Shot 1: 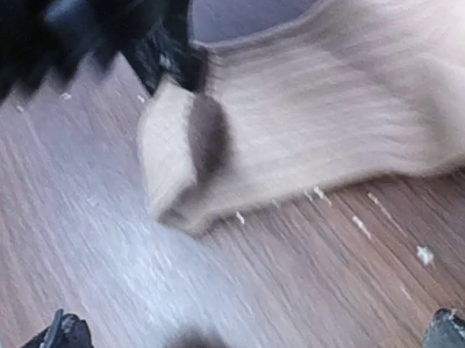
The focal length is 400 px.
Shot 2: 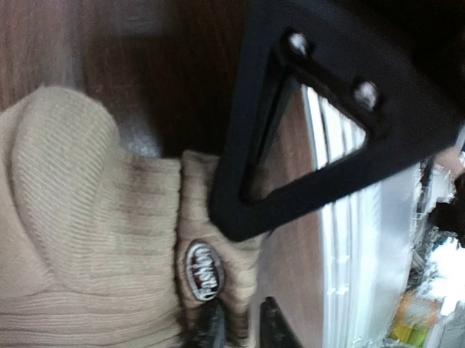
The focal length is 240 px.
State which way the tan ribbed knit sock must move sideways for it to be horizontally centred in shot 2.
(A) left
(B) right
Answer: B
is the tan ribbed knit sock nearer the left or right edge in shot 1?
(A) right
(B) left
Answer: A
